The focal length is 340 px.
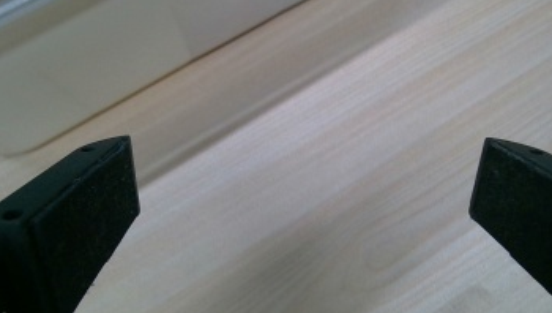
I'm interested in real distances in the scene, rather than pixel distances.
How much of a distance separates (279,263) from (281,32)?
12.2 cm

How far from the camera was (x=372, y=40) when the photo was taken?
0.185 m

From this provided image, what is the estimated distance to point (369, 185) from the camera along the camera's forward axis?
0.157 meters

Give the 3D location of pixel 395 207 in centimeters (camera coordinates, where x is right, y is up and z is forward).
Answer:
(5.4, -2.3, 15.3)

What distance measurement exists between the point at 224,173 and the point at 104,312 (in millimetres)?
79

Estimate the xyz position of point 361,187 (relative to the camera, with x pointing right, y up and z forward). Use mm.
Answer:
(40, -14, 157)

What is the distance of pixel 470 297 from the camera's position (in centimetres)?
14.0

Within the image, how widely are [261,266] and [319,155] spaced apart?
0.057m

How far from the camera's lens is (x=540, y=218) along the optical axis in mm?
72

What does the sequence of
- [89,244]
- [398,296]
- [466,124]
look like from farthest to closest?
[466,124]
[398,296]
[89,244]

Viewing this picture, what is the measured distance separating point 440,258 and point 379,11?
13.4 cm

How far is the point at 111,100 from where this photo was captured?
0.566ft

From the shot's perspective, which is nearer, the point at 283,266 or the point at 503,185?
the point at 503,185

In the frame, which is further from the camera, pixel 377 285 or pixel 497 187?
pixel 377 285

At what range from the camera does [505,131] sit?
164 mm

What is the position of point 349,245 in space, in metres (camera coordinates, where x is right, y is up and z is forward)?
(0.032, -0.039, 0.149)

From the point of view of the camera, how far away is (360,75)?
178 mm

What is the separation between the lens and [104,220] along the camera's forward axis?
75 millimetres

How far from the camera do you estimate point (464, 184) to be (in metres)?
0.154

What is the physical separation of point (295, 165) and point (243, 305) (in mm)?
65

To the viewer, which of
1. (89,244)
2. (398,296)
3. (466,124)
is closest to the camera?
(89,244)

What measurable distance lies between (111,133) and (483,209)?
0.165 metres

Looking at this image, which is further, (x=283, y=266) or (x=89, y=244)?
(x=283, y=266)
